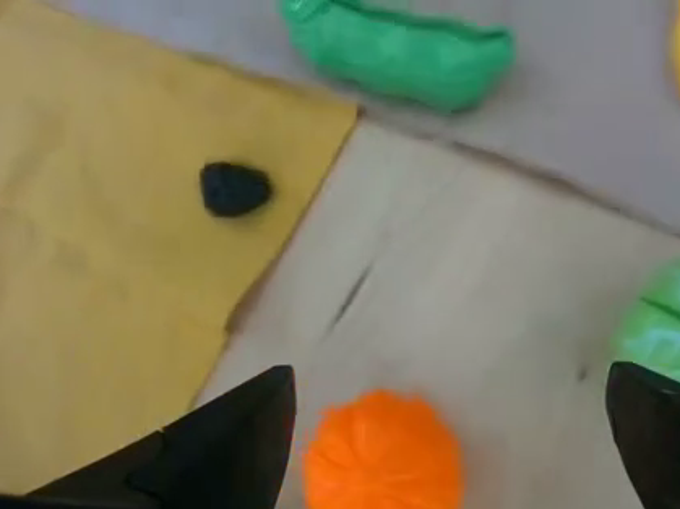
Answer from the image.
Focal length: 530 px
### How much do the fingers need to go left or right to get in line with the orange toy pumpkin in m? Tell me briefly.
Something like 0.013 m left.

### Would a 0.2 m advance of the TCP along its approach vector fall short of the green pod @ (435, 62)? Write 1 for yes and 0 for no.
0

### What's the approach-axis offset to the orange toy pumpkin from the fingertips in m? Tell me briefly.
About 0.031 m along the axis.

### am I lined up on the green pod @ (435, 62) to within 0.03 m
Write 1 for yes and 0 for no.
0

